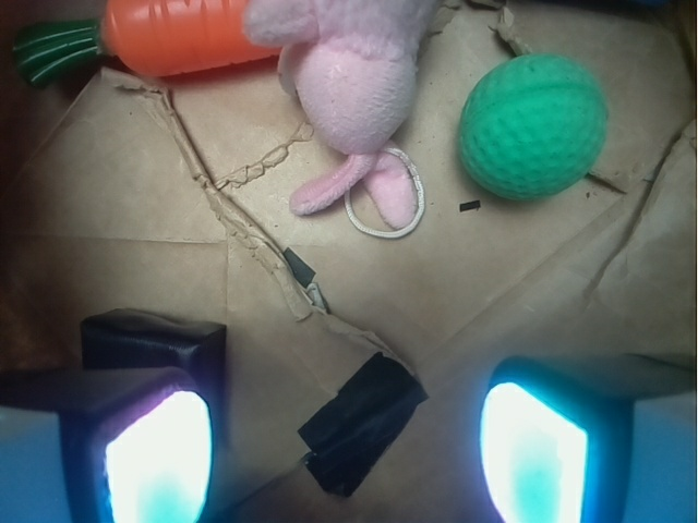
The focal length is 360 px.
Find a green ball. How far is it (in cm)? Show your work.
Pixel: (532, 126)
Edge pixels: (459, 126), (606, 126)
Size in the image = 606 - 459 = 147 px
Real size ≈ 3.8 cm
Depth = focal length · real size / size in the image = 360 · 3.8 / 147 = 9.3 cm
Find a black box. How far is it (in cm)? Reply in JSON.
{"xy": [153, 340], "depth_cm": 11.3}
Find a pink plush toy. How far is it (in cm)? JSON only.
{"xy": [349, 77], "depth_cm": 9.0}
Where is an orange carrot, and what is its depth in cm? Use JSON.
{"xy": [173, 39], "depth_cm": 10.2}
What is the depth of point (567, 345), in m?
0.129
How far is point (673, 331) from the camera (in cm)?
12.1
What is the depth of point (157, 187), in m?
0.130
